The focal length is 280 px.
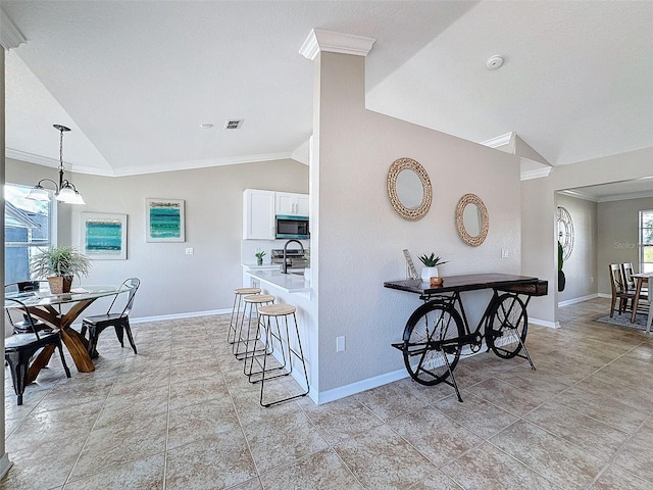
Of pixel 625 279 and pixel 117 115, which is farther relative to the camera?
pixel 625 279

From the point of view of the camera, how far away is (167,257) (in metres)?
4.74

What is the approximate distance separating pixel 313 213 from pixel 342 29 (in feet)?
4.75

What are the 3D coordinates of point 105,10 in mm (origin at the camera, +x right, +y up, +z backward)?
(-1301, 1379, -1646)

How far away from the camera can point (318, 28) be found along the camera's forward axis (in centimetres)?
211

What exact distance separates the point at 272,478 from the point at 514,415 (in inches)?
69.7

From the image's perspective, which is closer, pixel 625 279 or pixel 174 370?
pixel 174 370

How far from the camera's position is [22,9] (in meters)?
1.58

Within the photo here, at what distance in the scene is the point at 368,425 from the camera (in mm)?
1958

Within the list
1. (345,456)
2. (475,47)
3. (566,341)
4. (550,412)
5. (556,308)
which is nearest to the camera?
(345,456)

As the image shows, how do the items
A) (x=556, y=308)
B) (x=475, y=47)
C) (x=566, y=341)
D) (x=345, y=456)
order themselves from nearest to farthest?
(x=345, y=456), (x=475, y=47), (x=566, y=341), (x=556, y=308)

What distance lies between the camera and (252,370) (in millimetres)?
2846

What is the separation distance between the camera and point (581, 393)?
2.39 meters

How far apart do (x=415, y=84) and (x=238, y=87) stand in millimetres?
2012

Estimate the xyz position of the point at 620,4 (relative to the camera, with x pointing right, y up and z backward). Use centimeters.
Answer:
(236, 193, -224)

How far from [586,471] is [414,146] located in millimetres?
2606

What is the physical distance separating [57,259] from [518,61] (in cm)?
518

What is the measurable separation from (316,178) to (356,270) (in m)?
0.84

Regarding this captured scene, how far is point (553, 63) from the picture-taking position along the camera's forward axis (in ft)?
9.13

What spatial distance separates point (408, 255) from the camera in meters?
2.62

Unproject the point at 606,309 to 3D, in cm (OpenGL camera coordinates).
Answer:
(563, -130, -561)

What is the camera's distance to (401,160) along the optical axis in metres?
2.65

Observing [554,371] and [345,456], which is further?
[554,371]
